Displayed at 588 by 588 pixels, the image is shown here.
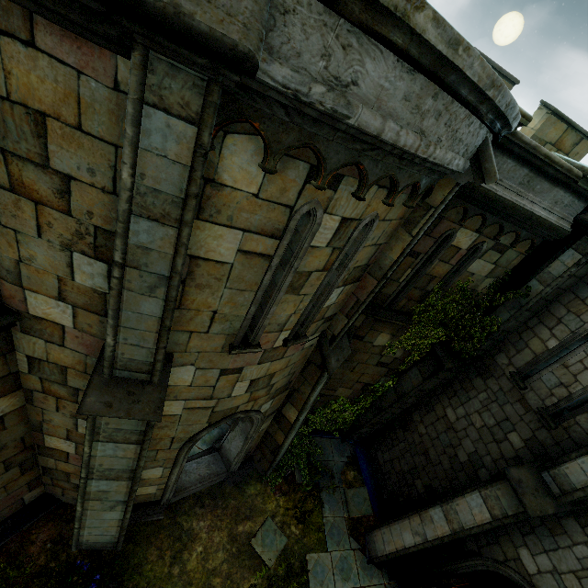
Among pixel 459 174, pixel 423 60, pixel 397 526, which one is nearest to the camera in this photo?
pixel 423 60

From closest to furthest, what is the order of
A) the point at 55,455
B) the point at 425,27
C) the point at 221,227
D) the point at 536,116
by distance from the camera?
the point at 425,27
the point at 221,227
the point at 55,455
the point at 536,116

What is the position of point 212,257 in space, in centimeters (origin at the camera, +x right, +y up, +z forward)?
(-93, 41, 335)

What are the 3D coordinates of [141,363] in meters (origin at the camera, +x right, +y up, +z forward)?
(-2.03, -0.92, 3.92)

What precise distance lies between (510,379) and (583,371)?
4.97 feet

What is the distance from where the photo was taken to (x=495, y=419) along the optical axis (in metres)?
7.52

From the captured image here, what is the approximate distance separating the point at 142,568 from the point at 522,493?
850 centimetres

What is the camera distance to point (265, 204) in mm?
3051

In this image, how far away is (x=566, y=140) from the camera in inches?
358

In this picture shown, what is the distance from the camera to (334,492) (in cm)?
948

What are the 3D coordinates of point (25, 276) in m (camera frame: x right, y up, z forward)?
(-3.17, 0.21, 3.47)

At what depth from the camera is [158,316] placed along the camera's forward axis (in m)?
3.39

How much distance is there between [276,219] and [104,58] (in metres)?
1.83

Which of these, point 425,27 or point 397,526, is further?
point 397,526

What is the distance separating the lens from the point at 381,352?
29.8 feet

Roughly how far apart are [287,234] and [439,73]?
192cm

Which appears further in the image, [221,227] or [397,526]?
[397,526]

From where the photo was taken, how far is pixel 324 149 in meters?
2.74

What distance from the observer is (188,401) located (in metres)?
5.22

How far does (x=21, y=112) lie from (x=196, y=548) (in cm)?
954

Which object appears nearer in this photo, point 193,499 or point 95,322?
point 95,322

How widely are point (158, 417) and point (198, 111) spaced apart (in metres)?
3.91

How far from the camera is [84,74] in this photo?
2205mm
